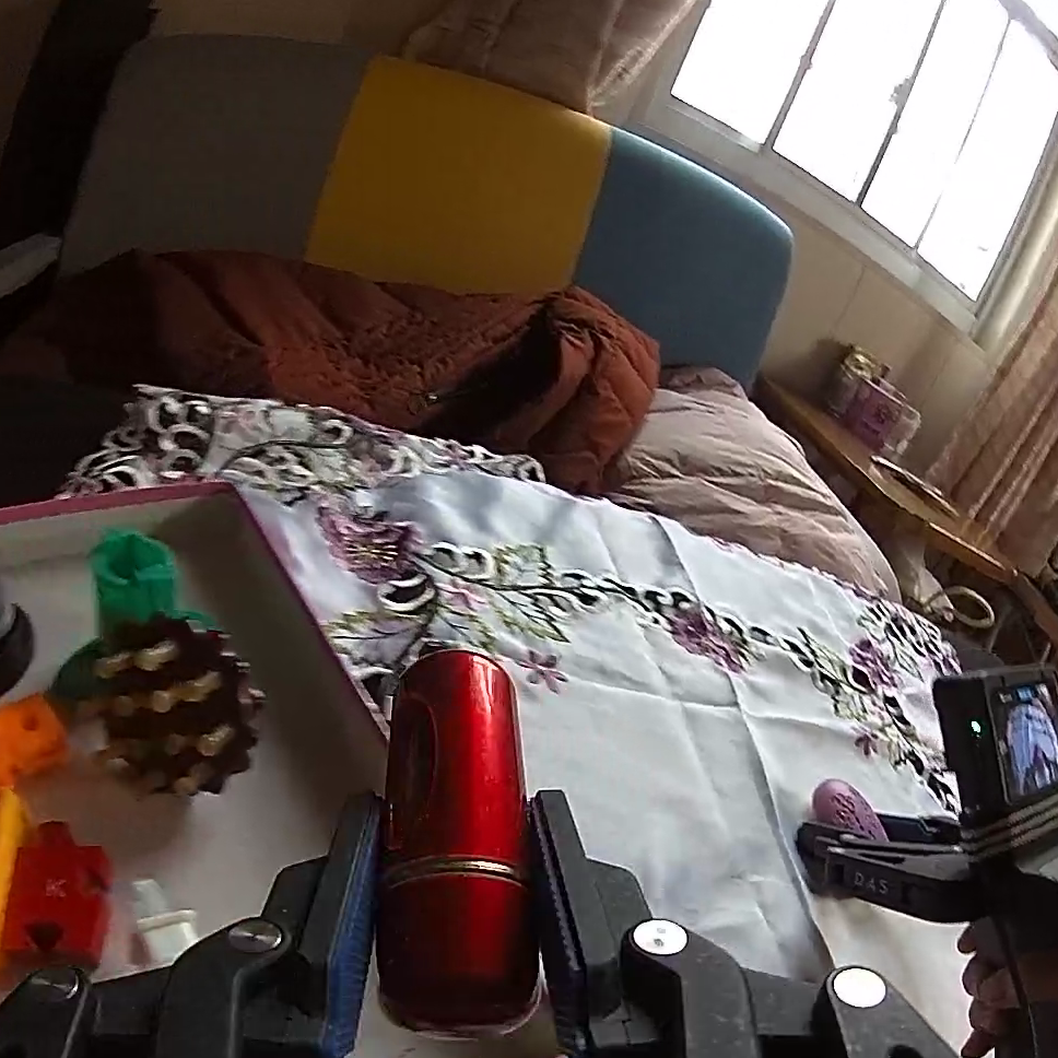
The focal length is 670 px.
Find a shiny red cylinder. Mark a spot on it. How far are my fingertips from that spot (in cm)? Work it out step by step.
Where the fingertips would meet: pixel (452, 806), depth ≈ 13.1 cm
Shiny red cylinder: pixel (454, 866), depth ≈ 9.6 cm
Ahead = object depth − fingertip depth = 9.6 − 13.1 = -3.5 cm
Right of the fingertips ≈ 0.0 cm
Down from the fingertips ≈ 0.0 cm
Total distance = √(ahead² + right² + down²) = √((-3.5)² + 0.0² + 0.0²) = 3.5 cm
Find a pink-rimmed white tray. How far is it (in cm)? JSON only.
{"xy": [216, 850], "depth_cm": 21.3}
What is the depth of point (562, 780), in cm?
29.3
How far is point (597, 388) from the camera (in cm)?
69.0
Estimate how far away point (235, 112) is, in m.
0.694
